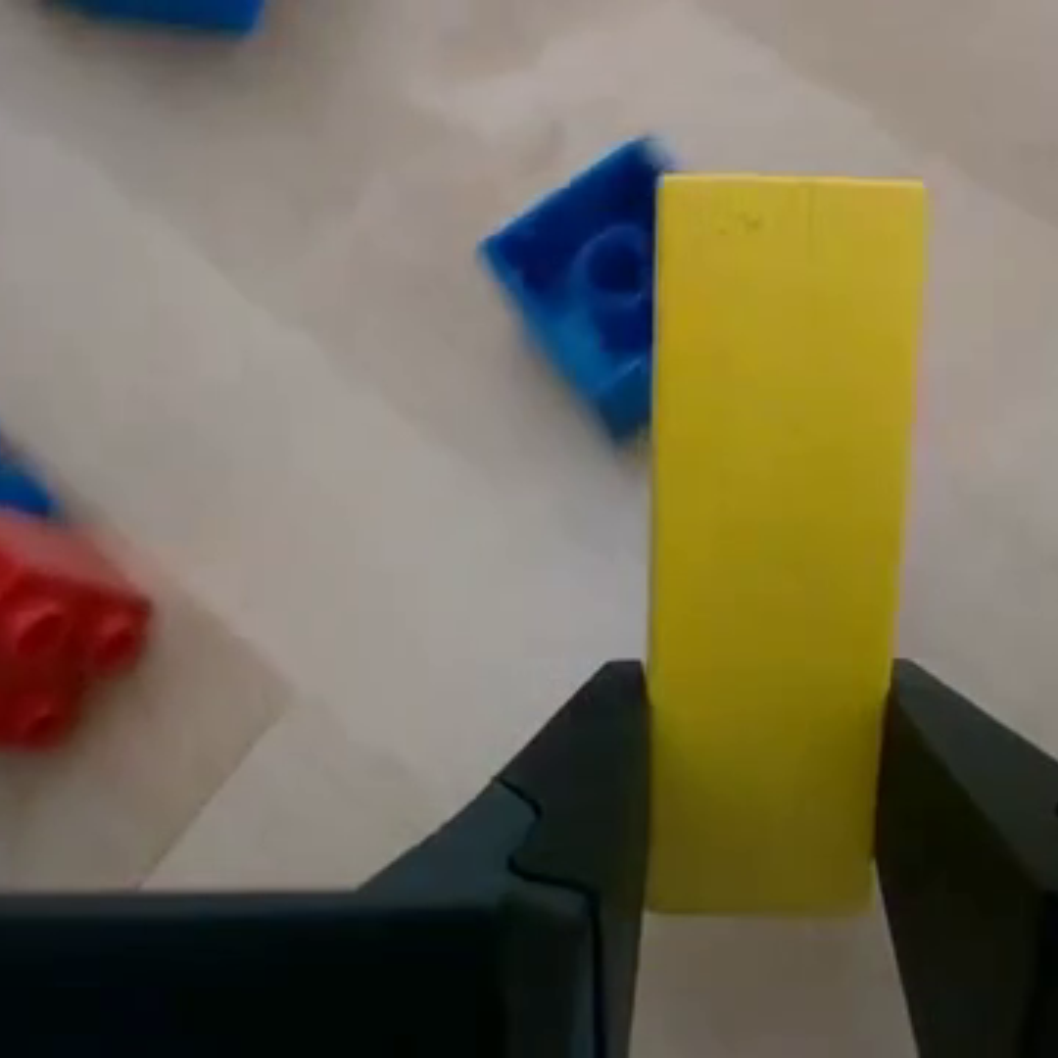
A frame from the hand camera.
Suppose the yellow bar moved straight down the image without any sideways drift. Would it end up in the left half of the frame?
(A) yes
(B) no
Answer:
B
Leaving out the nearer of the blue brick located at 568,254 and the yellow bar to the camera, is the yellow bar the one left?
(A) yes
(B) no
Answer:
B
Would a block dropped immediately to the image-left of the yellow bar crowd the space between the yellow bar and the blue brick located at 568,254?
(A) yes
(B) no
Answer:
A
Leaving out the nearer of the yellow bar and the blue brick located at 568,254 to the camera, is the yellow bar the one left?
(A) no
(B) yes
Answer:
A
